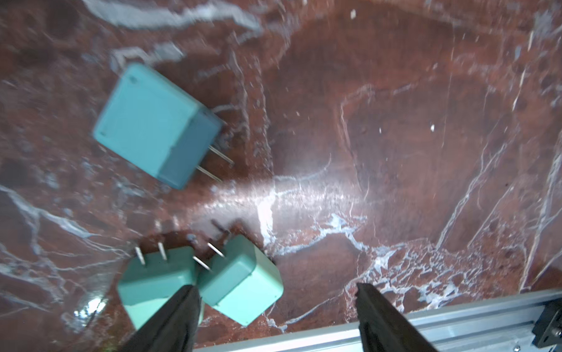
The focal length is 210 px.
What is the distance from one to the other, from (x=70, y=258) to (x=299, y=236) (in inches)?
6.07

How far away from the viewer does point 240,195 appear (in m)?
0.145

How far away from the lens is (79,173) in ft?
0.392

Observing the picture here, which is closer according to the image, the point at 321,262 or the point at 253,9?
the point at 253,9

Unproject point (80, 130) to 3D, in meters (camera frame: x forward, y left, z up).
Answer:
(0.114, 0.111, 0.023)

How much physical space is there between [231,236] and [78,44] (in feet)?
0.432

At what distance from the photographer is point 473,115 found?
0.166 m

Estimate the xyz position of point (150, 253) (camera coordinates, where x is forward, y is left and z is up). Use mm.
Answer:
(144, 90, -50)

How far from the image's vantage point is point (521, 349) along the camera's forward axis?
29.3cm

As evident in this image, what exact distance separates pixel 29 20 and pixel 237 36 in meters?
0.096

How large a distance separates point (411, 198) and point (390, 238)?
0.037m

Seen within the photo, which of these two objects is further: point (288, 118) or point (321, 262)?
point (321, 262)

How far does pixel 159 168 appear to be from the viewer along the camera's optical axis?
0.103 m

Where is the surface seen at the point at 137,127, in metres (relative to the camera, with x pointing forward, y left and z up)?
(0.096, 0.066, 0.021)

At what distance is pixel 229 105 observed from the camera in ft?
0.415

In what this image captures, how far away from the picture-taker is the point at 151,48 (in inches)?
4.31

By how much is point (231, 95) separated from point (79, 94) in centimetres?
7.9

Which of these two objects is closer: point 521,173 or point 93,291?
point 93,291

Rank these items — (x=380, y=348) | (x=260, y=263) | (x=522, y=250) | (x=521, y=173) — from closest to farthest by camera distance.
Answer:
(x=380, y=348) < (x=260, y=263) < (x=521, y=173) < (x=522, y=250)

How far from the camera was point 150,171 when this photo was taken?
0.337 ft

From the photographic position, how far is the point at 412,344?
6.2 centimetres

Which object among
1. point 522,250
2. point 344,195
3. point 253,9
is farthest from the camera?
point 522,250

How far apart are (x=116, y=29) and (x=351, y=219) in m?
0.186
